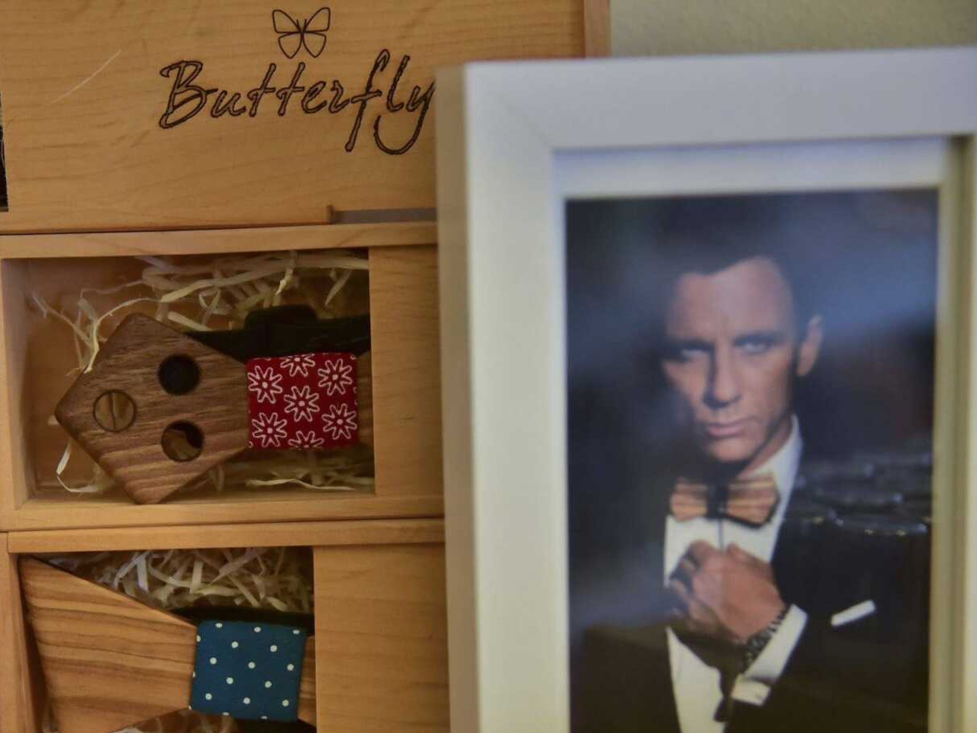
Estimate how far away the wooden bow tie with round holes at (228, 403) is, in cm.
47.3
